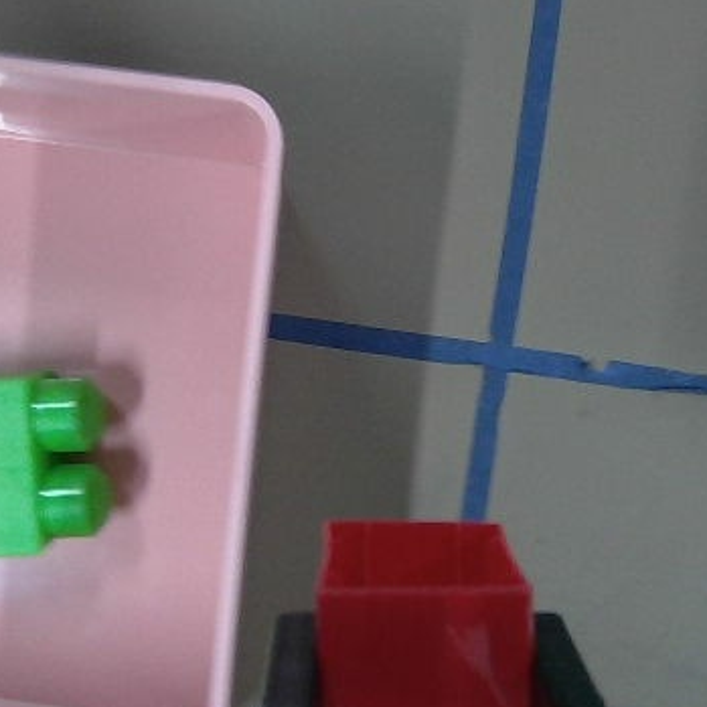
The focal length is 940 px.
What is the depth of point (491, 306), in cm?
35.9
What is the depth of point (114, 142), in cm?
35.0
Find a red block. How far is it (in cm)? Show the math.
Location: (422, 629)
Edge pixels: (317, 669), (533, 669)
Apparent span = 533 - 317 = 216 px
Physical span ≈ 3.1 cm
Distance = focal length · physical span / apparent span = 940 · 3.1 / 216 = 13.5 cm
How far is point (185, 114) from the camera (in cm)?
28.2
